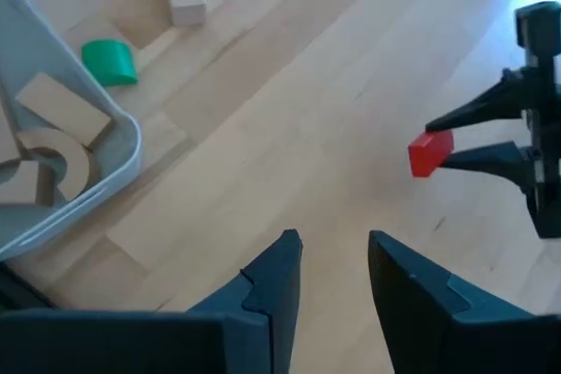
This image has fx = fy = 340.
**Does the right side of the frame lie nearer to the wood block at (49, 99) than the left side does?
A) yes
B) no**
B

**If I exchange the positions of the red block at (432, 147) and the wood block at (49, 99), which way does the red block at (432, 147) travel in this photo, left or right?
A) right
B) left**
B

**Suppose someone at the camera is told the red block at (432, 147) is leftward of the green block at (106, 52). Were they told the truth?
A) no
B) yes**
A

